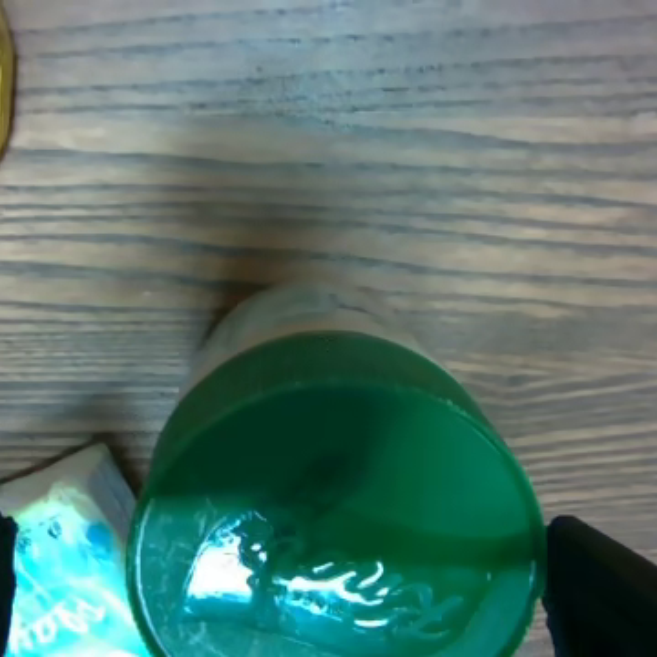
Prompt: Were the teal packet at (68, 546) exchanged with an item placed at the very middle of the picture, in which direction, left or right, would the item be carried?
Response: left

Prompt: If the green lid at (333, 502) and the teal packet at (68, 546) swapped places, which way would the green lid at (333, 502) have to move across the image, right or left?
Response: left

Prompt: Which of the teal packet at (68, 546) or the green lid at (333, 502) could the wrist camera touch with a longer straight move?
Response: the teal packet

